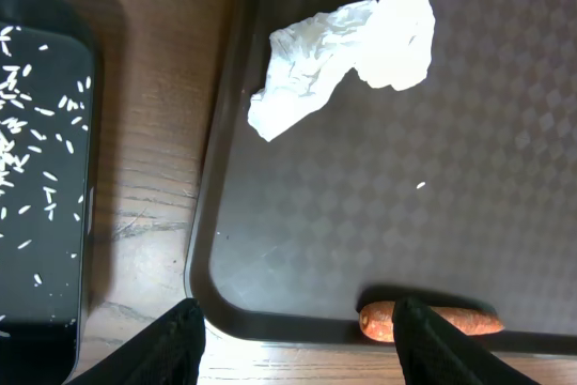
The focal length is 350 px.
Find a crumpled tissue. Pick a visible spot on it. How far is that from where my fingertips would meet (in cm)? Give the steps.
Where the fingertips would meet: pixel (292, 316), depth ≈ 9.5 cm
Crumpled tissue: pixel (342, 59), depth ≈ 18.3 cm
Ahead = object depth - fingertip depth = 18.3 - 9.5 = 8.8 cm
Right of the fingertips ≈ 2.5 cm
Down from the fingertips ≈ -10.4 cm
Straight-line distance = √(ahead² + right² + down²) = √(8.8² + 2.5² + (-10.4)²) = 13.9 cm
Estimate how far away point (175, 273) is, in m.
0.213
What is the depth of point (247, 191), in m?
0.213
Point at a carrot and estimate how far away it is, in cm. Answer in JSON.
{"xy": [468, 321], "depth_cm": 25.6}
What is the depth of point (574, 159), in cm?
27.4
